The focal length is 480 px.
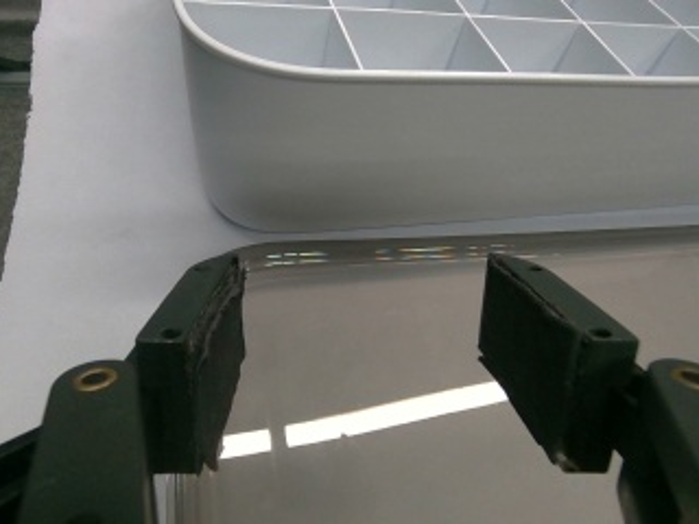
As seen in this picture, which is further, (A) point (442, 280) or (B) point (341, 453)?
(A) point (442, 280)

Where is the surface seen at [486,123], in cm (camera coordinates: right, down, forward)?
(4.4, -4.6, 15.9)

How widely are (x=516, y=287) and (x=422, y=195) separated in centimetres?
9.8

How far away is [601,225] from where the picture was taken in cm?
23.3

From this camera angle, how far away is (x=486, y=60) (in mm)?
200

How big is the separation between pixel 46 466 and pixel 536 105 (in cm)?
16.0

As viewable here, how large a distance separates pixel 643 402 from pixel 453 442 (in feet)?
0.303

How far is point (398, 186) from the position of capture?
17.8cm

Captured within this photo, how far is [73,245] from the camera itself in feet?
0.549

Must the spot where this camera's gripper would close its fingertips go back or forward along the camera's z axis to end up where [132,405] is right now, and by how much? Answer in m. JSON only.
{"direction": "back", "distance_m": 0.053}

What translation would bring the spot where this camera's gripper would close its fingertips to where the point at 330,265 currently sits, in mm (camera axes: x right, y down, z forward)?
(-9, -1, 74)

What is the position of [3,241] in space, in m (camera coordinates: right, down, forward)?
(-0.654, -0.039, 0.846)

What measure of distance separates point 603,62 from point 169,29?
0.223 metres

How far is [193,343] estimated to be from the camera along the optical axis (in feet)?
0.231

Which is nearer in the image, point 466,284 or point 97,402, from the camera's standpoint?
point 97,402

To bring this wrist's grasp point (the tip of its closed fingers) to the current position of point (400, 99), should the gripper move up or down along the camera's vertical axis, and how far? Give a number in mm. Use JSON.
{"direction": "up", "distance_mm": 50}

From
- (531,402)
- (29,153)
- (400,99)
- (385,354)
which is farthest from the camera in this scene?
(29,153)

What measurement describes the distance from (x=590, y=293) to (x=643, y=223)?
0.209 feet

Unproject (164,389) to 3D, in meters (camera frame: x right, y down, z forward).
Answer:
(-0.027, 0.019, 0.068)

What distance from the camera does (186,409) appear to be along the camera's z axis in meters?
0.069

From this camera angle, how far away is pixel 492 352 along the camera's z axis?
10.3 centimetres

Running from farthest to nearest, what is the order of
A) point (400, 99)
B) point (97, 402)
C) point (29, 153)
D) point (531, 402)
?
point (29, 153)
point (400, 99)
point (531, 402)
point (97, 402)

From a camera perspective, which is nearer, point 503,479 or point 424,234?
point 503,479

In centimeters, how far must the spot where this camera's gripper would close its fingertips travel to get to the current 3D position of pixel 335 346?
6.1

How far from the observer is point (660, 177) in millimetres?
220

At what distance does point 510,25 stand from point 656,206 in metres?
0.116

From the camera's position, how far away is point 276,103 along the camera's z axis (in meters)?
0.133
